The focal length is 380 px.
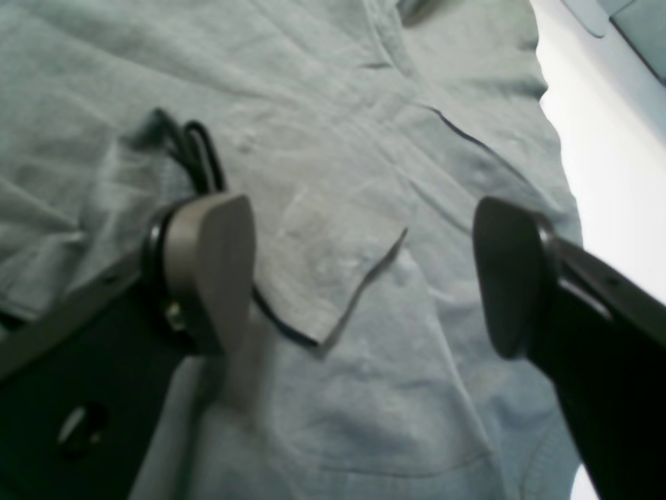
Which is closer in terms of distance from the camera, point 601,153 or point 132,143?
point 132,143

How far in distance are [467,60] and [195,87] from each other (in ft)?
0.60

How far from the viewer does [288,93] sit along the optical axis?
0.615 feet

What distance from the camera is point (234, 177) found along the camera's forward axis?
0.17 m

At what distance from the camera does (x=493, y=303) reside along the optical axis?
0.09 m

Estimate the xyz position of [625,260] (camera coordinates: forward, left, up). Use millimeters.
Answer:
(292, -237, -9)

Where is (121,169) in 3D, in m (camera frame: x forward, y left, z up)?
(0.127, 0.068, 0.026)

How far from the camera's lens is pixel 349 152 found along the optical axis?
0.639 ft

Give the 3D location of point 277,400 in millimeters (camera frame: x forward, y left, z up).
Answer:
(149, 21, -58)

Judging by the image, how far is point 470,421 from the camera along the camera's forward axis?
18.2 cm

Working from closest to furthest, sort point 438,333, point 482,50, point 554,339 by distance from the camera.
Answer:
point 554,339 → point 438,333 → point 482,50

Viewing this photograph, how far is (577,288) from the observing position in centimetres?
6.5

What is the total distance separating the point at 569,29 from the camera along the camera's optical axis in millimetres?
337

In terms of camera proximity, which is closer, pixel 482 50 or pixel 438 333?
pixel 438 333

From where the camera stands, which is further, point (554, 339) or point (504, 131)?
point (504, 131)

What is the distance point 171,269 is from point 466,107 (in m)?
0.23

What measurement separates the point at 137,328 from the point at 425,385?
0.14m

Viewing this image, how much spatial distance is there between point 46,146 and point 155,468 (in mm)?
116

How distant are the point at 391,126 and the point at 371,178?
0.122 feet

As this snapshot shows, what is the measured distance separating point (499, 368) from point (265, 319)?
0.13 meters

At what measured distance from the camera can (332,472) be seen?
0.15 meters

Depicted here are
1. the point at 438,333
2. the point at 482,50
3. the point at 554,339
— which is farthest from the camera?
the point at 482,50

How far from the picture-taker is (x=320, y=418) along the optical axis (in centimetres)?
15.5
